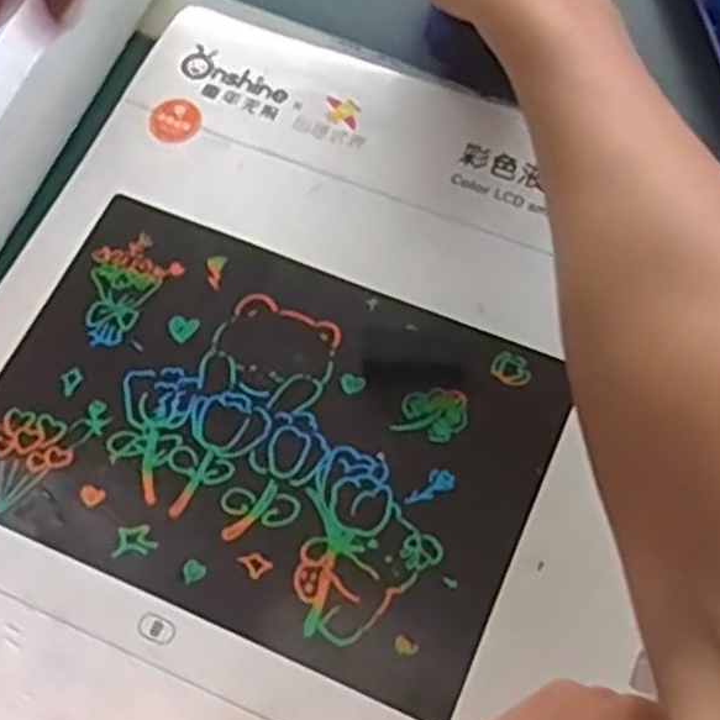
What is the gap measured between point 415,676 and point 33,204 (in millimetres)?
253

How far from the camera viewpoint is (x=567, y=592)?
1.048 ft

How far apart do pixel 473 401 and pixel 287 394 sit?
73mm

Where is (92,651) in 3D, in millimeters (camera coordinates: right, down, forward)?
(-95, 103, 317)

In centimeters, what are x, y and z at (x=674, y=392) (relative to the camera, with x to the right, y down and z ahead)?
(7.7, 0.8, 21.9)

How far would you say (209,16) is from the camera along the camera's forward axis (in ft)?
1.441

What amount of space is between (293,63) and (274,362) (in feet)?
0.499

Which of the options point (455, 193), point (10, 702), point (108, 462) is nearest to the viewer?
point (10, 702)

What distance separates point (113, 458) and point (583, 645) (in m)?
0.187

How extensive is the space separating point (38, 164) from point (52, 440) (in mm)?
124

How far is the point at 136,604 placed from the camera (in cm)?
32.4

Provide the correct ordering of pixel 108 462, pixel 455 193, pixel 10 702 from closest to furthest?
pixel 10 702, pixel 108 462, pixel 455 193

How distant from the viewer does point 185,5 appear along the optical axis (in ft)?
1.449

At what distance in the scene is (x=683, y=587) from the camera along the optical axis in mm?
212

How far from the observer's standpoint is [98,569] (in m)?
0.330

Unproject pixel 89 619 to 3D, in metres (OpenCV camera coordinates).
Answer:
(-0.097, 0.093, 0.323)

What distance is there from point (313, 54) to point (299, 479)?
207mm

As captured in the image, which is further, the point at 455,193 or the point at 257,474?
the point at 455,193

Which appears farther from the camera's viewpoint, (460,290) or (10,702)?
(460,290)

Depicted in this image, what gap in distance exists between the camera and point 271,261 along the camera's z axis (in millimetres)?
378

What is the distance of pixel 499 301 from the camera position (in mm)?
371

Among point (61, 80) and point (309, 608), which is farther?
point (61, 80)

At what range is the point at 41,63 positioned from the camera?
371 millimetres
